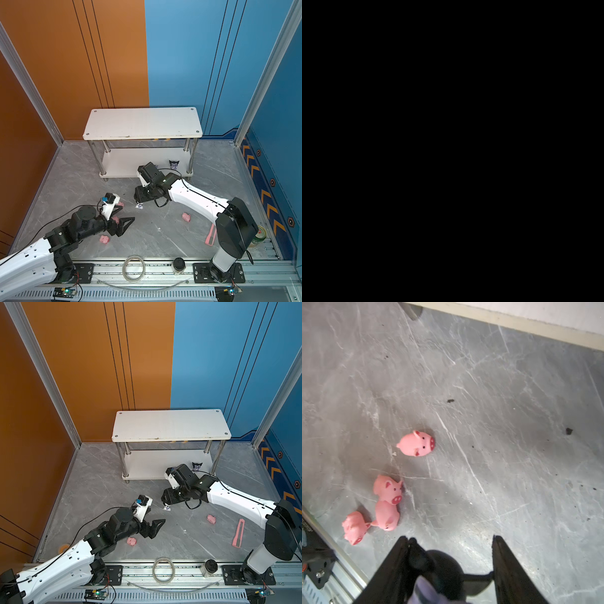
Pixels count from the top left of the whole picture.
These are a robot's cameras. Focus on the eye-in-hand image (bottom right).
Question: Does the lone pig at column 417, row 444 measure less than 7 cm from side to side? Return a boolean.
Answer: true

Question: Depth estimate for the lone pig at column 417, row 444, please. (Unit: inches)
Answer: ~8.7 in

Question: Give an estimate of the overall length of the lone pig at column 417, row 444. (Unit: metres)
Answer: ~0.048 m

